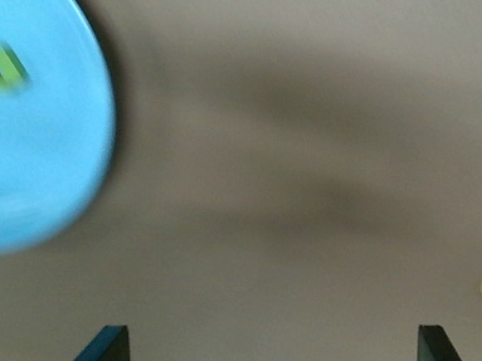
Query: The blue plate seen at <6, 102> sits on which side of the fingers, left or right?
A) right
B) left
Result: B
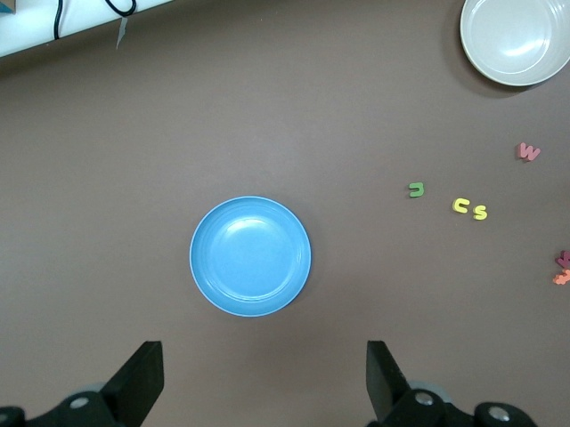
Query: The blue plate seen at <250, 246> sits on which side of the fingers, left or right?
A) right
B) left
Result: B
